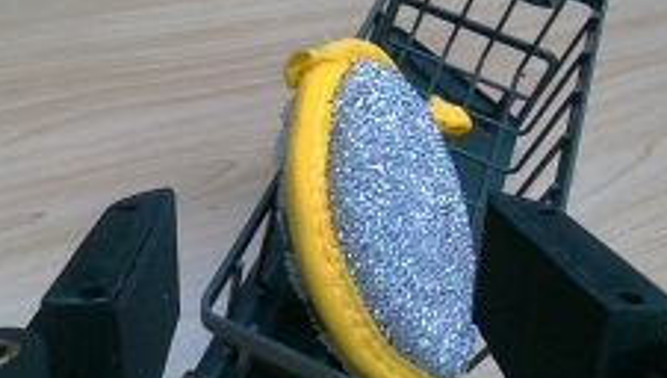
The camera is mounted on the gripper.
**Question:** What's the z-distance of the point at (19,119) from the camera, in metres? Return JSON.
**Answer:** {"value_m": 0.311}

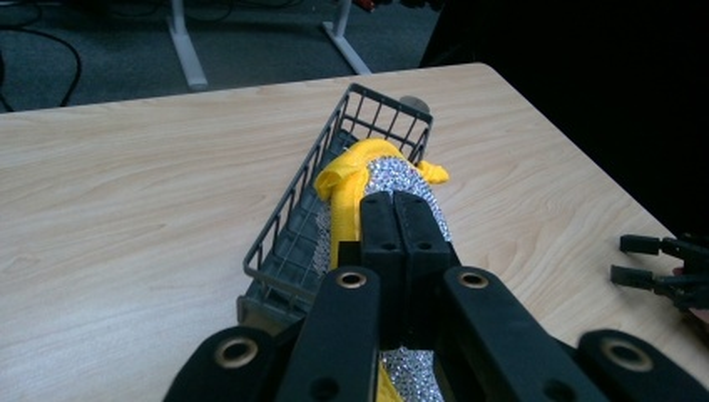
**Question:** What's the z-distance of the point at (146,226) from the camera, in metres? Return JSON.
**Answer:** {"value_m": 0.325}

